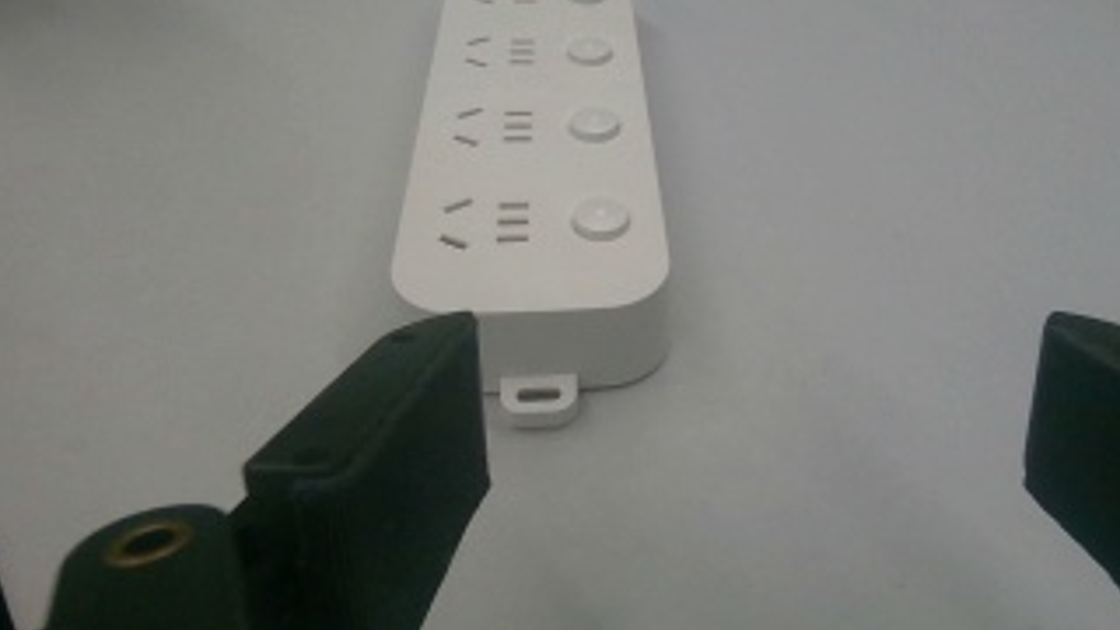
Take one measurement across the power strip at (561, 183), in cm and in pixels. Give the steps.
Real size ≈ 6.5 cm
Endpoints: (411, 183), (656, 183)
Apparent size = 656 - 411 = 245 px
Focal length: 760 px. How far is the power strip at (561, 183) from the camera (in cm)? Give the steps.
Distance from the camera = focal length · real size / apparent size = 760 · 6.5 / 245 = 20.2 cm
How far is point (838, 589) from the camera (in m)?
0.17
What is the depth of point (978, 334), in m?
0.22
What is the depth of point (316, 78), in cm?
28.6
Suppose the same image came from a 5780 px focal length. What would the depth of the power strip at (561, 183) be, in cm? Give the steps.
Distance from the camera = focal length · real size / apparent size = 5780 · 6.5 / 245 = 153.3 cm
